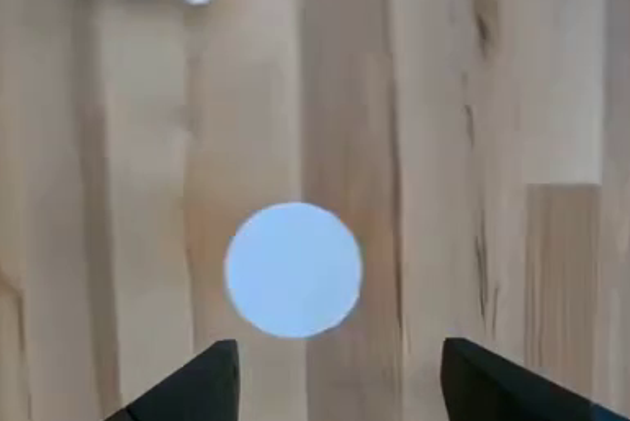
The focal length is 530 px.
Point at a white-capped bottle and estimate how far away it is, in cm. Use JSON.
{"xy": [292, 269], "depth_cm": 17.3}
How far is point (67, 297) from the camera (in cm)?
24.6
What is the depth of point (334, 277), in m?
0.174
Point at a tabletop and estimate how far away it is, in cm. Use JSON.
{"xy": [550, 123], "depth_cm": 23.2}
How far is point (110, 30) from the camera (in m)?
0.232
